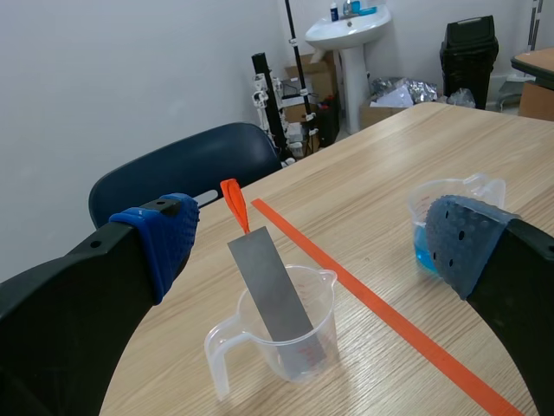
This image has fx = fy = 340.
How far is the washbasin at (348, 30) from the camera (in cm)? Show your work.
True size ≈ 51.2 cm
Opposite edges: (305, 39), (388, 22)
Size in pixels = √((388 − 305)² + (39 − 22)²) = 85 px
Depth = focal length × true size ÷ size in pixels = 340 × 51.2 ÷ 85 = 204.8 cm
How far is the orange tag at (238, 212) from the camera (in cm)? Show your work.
True size ≈ 5.8 cm
Opposite edges: (227, 180), (246, 233)
Size in pixels = √((246 − 227)² + (233 − 180)²) = 56 px
Depth = focal length × true size ÷ size in pixels = 340 × 5.8 ÷ 56 = 35.2 cm
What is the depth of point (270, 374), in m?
0.355
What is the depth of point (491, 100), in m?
2.420
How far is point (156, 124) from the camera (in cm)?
136.5
